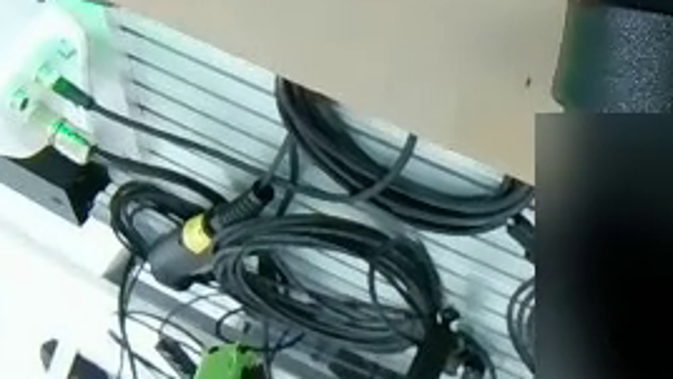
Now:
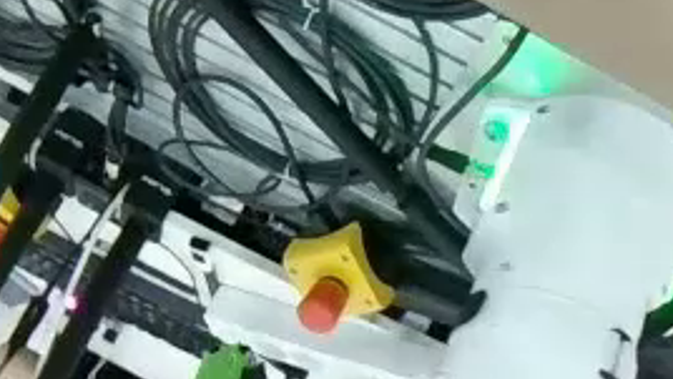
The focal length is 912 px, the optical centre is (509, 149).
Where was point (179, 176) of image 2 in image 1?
out of view
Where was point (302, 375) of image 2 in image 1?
out of view
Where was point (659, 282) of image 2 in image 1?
out of view
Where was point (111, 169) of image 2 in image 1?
out of view
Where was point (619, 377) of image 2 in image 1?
out of view
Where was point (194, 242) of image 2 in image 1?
out of view
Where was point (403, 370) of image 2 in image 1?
out of view
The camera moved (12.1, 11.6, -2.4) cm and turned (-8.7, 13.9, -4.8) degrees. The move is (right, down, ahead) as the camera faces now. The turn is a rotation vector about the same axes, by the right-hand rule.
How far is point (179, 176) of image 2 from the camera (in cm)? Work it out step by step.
In image 1: out of view, so can't triangulate
Estimated depth ≈ 86.3 cm
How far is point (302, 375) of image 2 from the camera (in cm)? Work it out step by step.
In image 1: out of view, so can't triangulate
Estimated depth ≈ 93.1 cm
